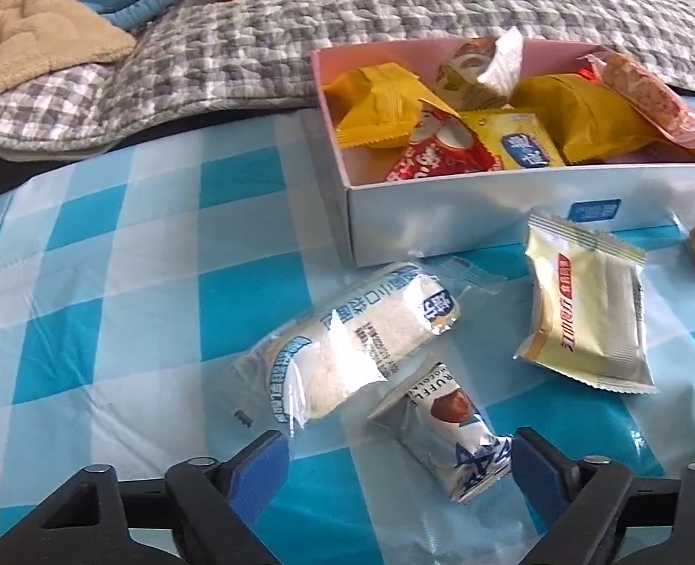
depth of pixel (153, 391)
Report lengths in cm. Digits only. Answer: 19.7
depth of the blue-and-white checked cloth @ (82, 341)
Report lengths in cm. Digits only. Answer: 21.9
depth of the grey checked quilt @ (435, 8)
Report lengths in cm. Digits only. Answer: 37.3
